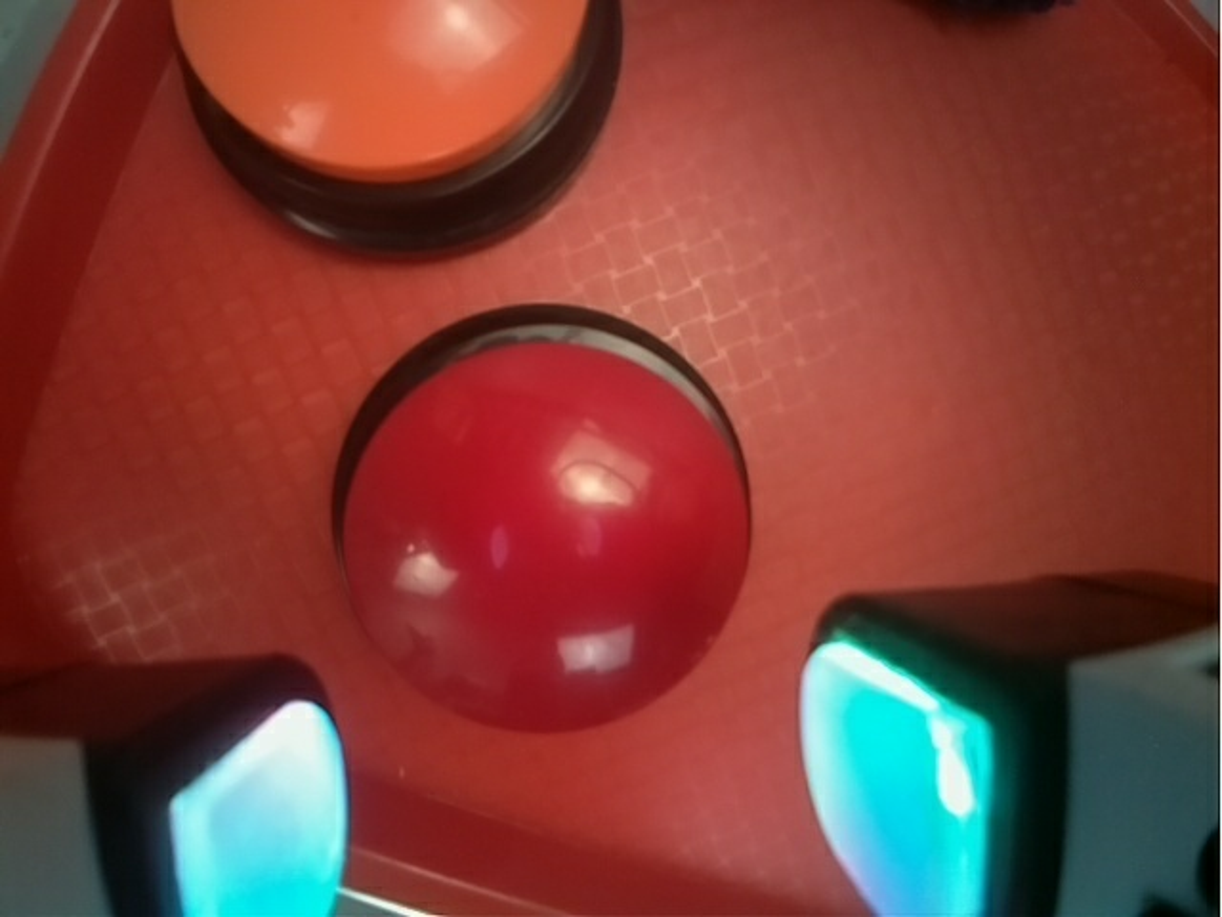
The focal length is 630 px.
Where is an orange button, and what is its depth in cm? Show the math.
Location: (371, 90)
Edge pixels: (209, 90), (552, 90)
Size in the image = 552 - 209 = 343 px
Physical size: about 5.6 cm
Depth = focal length * physical size / size in the image = 630 * 5.6 / 343 = 10.3 cm
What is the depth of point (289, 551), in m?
0.135
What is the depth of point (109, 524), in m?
0.130
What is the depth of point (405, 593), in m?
0.103
